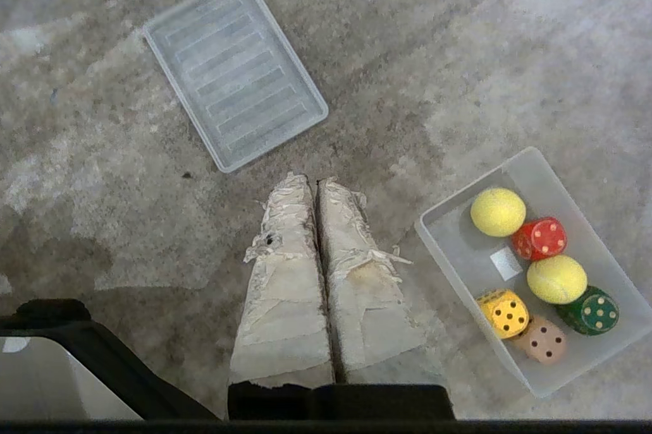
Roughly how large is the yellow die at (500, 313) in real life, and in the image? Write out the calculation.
Actual size ~ 5.0 cm
Endpoints: (489, 321), (521, 300)
Size in the image = sqrt((521 - 489)**2 + (321 - 300)**2) = 38 px
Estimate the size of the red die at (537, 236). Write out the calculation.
Actual size ~ 4.9 cm
Endpoints: (533, 221), (545, 258)
Size in the image = sqrt((545 - 533)**2 + (258 - 221)**2) = 39 px
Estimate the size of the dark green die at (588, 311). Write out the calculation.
Actual size ~ 5.0 cm
Endpoints: (580, 296), (601, 333)
Size in the image = sqrt((601 - 580)**2 + (333 - 296)**2) = 43 px
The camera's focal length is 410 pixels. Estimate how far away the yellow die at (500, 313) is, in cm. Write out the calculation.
Distance = focal length * actual size / size in the image = 410 * 5.0 / 38 = 53.9 cm
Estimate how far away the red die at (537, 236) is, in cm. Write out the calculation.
Distance = focal length * actual size / size in the image = 410 * 4.9 / 39 = 51.5 cm
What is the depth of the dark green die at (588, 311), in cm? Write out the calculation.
Distance = focal length * actual size / size in the image = 410 * 5.0 / 43 = 47.7 cm
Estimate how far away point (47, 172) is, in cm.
60.6
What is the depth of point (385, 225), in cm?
57.2
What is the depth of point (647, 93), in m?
0.57
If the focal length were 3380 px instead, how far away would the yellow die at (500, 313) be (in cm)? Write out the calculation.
Distance = focal length * actual size / size in the image = 3380 * 5.0 / 38 = 444.7 cm
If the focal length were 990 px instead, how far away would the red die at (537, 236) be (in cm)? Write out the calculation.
Distance = focal length * actual size / size in the image = 990 * 4.9 / 39 = 124.4 cm
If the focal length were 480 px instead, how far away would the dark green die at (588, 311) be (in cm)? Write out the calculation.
Distance = focal length * actual size / size in the image = 480 * 5.0 / 43 = 55.8 cm
